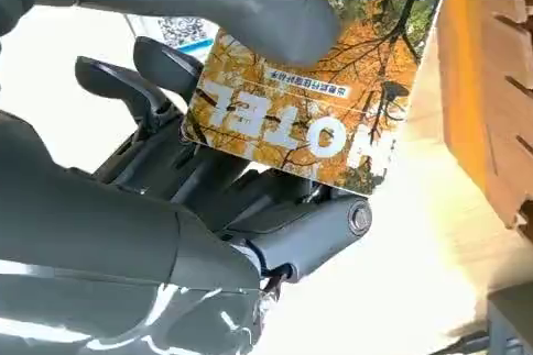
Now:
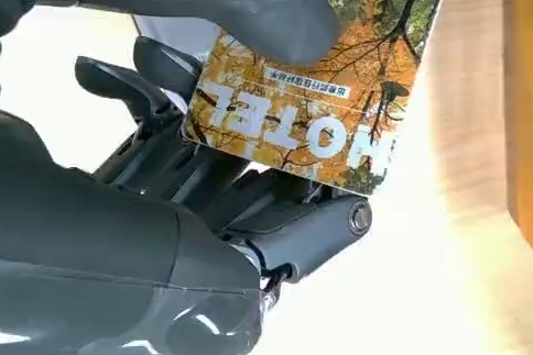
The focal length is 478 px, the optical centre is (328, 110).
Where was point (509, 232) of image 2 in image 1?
[447, 161]
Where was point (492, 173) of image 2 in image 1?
[430, 108]
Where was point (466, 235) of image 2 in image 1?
[409, 165]
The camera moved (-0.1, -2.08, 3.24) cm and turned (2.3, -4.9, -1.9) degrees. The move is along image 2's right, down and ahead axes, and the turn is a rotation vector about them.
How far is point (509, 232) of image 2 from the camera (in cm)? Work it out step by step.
In image 1: (447, 161)
Lens distortion: small
With the camera's turn undone = (447, 161) rotated by (-2.3, 4.9, 1.9) degrees = (490, 187)
Parallax in y = 187 − 232 = -45 px
Pixels from centre = 187 − 110 = 77 px
Depth = (focal length × move down − pixels from centre × move ahead) / parallax = (478 × (-2.08) − 77 × 3.24) / (-45) = (-994.24 − 249.48) / (-45) = -1243.72 / (-45) = 27.6 cm
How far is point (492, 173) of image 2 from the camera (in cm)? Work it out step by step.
In image 1: (430, 108)
Lens distortion: small
With the camera's turn undone = (430, 108) rotated by (-2.3, 4.9, 1.9) degrees = (473, 132)
Parallax in y = 132 − 173 = -41 px
Pixels from centre = 132 − 110 = 22 px
Depth = (focal length × move down − pixels from centre × move ahead) / parallax = (478 × (-2.08) − 22 × 3.24) / (-41) = (-994.24 − 71.28) / (-41) = -1065.52 / (-41) = 26.0 cm
